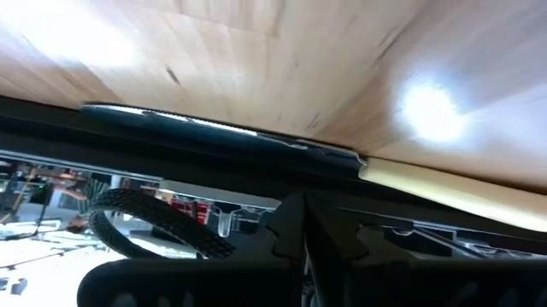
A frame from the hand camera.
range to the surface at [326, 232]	7.2 cm
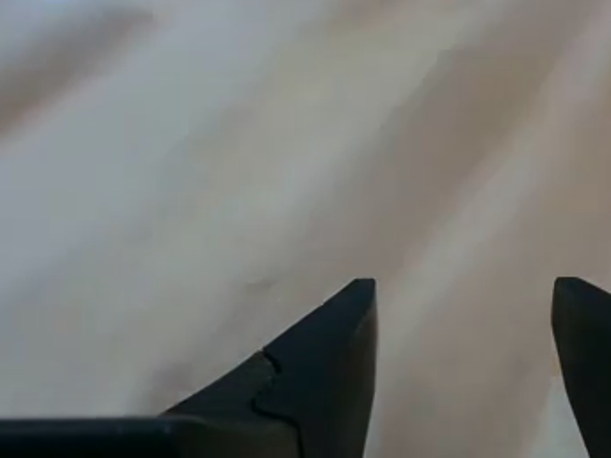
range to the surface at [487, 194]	17.1 cm
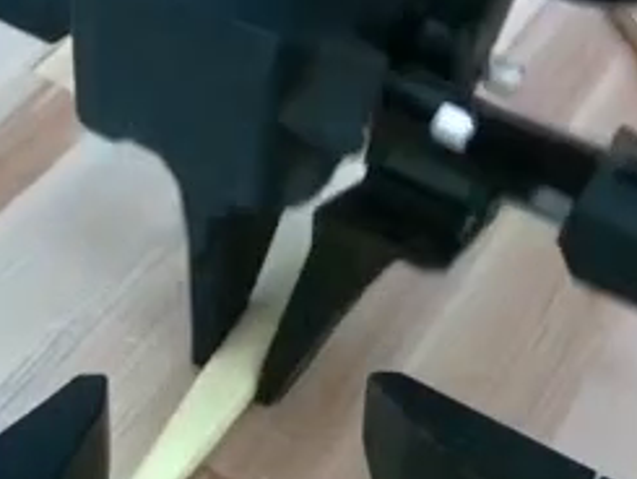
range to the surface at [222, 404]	23.8 cm
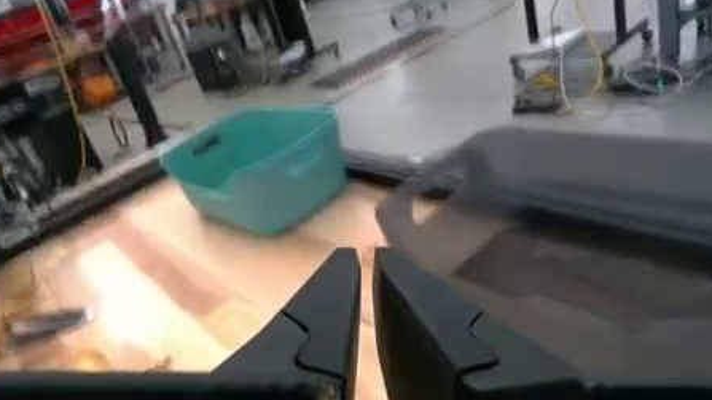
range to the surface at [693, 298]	31.1 cm
